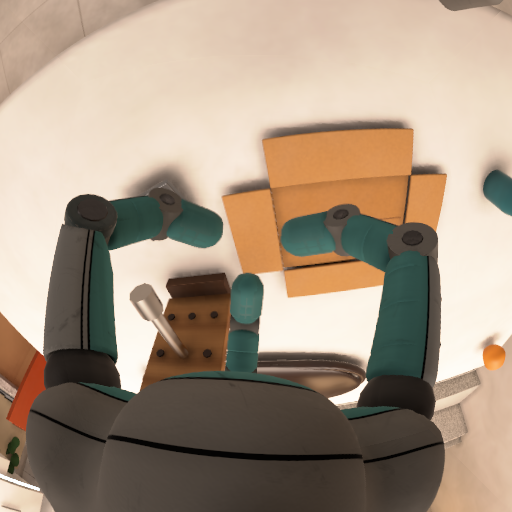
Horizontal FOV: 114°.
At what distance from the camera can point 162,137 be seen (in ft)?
0.889

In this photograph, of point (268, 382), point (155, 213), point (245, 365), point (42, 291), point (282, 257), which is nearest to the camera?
point (268, 382)

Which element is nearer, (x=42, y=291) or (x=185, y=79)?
(x=185, y=79)

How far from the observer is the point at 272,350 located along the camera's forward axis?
543 millimetres

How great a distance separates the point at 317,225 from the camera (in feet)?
0.408

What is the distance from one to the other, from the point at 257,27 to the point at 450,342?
31.91 inches

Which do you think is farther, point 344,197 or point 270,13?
point 344,197

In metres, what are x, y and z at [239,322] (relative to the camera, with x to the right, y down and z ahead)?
(-0.011, 0.044, 0.167)

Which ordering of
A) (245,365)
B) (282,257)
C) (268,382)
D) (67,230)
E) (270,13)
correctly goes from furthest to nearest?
1. (282,257)
2. (270,13)
3. (245,365)
4. (67,230)
5. (268,382)

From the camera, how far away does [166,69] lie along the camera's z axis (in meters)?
0.220

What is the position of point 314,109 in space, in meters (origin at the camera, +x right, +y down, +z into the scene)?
(0.065, -0.162, 0.248)

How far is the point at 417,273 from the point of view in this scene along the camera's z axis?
0.074 meters

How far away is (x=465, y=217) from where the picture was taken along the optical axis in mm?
315

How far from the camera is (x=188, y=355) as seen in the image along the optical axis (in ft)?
1.031

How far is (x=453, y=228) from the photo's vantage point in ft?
1.082

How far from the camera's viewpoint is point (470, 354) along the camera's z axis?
614 mm

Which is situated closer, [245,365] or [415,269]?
[415,269]

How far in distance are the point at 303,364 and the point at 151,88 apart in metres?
0.568

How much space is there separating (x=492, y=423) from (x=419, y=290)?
237.1cm

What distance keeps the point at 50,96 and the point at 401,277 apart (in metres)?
0.422

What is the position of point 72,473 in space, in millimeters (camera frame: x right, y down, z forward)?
(-36, 42, 28)

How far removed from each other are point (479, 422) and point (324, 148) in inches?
98.14

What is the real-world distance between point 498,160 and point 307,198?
0.323 metres
